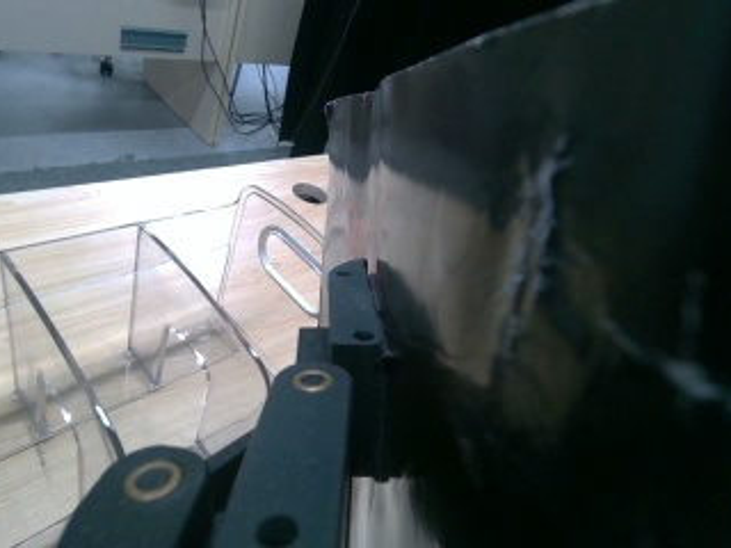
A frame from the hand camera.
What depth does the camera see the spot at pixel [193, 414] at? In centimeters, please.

35.5 centimeters.

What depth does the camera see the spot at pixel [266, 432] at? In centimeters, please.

6.3 centimeters.

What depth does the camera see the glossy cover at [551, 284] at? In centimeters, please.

5.1 centimeters.

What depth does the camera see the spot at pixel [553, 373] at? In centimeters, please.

5.1 centimeters.

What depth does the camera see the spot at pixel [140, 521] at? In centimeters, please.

5.0 centimeters.

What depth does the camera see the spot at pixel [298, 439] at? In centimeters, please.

6.2 centimeters.

